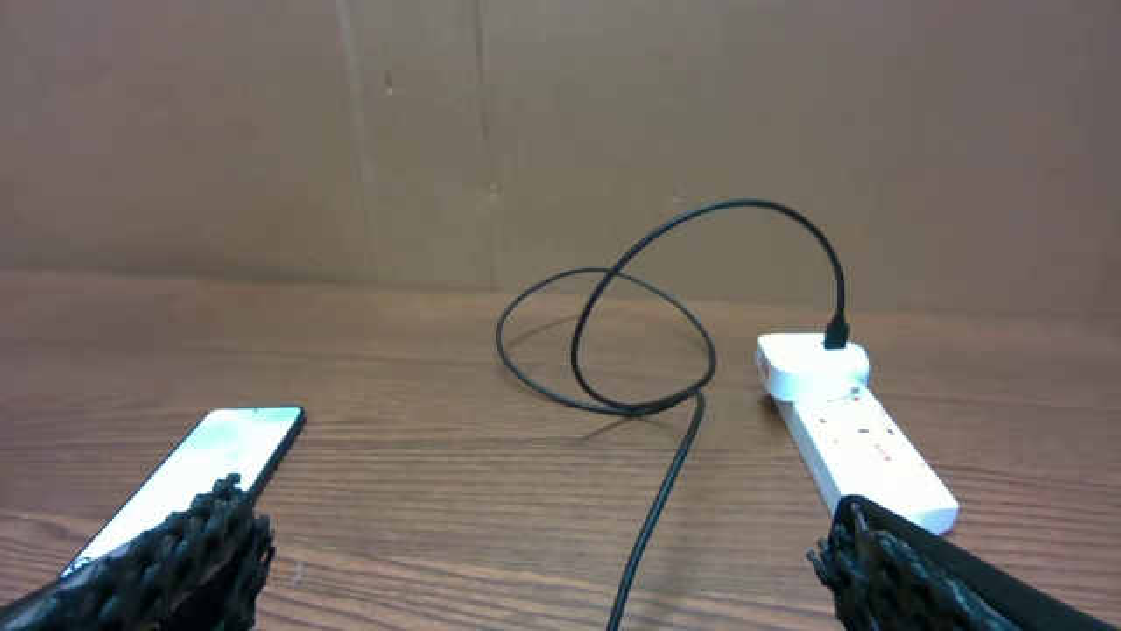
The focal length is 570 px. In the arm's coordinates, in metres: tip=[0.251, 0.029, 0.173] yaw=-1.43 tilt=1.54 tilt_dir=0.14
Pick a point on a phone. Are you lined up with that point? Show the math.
Phone: pixel (239, 440)
Going straight down, the gripper lands: below the image
Offset right in the image ≈ -0.228 m
Offset up in the image ≈ 0.246 m
Image right, in the arm's axes = (cos(yaw), sin(yaw)) = (cos(-1.43), sin(-1.43)) = (0.140, -0.990)
Image up, in the arm's axes = (-sin(yaw), cos(yaw)) = (0.990, 0.140)
Move = offset right × image right + offset up × image up = -0.228 × (0.140, -0.990) + 0.246 × (0.990, 0.140) = (0.212, 0.260) m
Goal = tip + move = (0.251, 0.029) + (0.212, 0.260) = (0.463, 0.289) m
Length of the move = √(0.212² + 0.260²) = 0.335 m
Lined up (within 0.02 m)? 0.335 ≥ 0.02, so no
